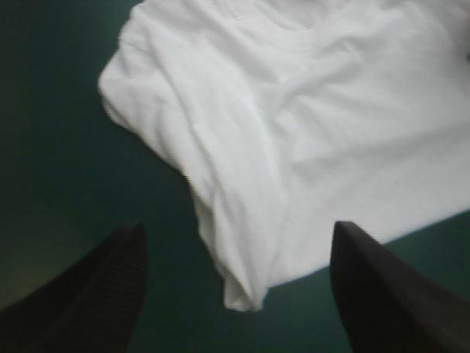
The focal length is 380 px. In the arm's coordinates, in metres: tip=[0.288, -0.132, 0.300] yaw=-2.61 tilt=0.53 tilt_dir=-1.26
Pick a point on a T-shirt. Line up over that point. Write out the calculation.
T-shirt: pixel (303, 120)
Spot straight below the gripper: (210, 221)
Offset right in the image ≈ 0.089 m
Offset up in the image ≈ 0.089 m
Image right, in the arm's axes = (cos(yaw), sin(yaw)) = (cos(-2.61), sin(-2.61)) = (-0.862, -0.507)
Image up, in the arm's axes = (-sin(yaw), cos(yaw)) = (0.507, -0.862)
Move = offset right · image right + offset up · image up = 0.089 · (-0.862, -0.507) + 0.089 · (0.507, -0.862) = (-0.032, -0.122) m
New position = tip + move = (0.288, -0.132) + (-0.032, -0.122) = (0.256, -0.254) m
Distance to move = √((-0.032)² + (-0.122)²) = 0.126 m
Lined up before the move (within 0.02 m)? 0.126 ≥ 0.02, so no
